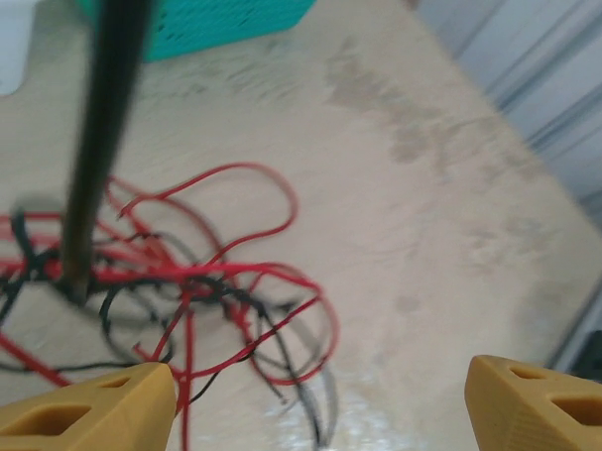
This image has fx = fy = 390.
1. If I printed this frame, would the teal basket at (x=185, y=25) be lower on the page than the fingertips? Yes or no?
no
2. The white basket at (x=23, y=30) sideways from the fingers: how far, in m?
0.165 left
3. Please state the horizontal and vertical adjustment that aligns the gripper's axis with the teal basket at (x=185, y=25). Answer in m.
0.100 left, 0.088 up
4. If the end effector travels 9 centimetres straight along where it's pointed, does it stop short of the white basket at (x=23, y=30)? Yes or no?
yes
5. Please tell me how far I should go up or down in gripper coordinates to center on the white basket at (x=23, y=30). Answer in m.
0.081 up
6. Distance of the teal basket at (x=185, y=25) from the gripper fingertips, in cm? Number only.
29.5
